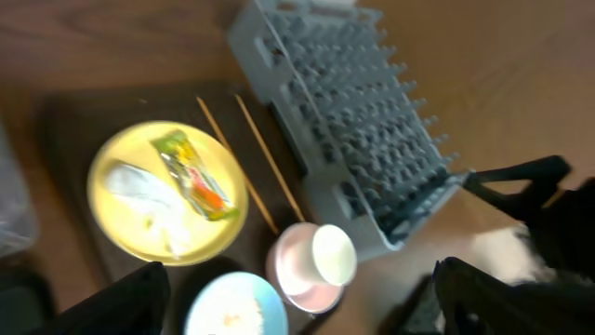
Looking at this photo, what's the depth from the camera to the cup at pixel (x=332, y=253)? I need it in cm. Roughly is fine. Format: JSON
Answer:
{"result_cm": 40}
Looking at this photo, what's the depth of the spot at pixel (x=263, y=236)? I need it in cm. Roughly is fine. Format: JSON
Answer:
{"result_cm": 44}
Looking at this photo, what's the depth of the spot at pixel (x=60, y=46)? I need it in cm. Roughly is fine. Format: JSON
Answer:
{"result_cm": 38}
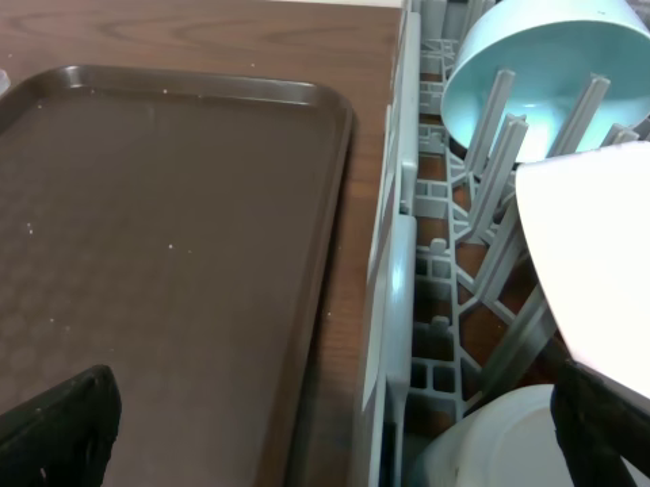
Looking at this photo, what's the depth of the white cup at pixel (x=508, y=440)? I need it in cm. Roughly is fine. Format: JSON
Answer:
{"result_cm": 11}
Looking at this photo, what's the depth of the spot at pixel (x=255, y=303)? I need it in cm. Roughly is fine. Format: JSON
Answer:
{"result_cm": 25}
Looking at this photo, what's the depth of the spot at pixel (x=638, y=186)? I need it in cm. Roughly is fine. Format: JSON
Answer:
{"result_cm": 16}
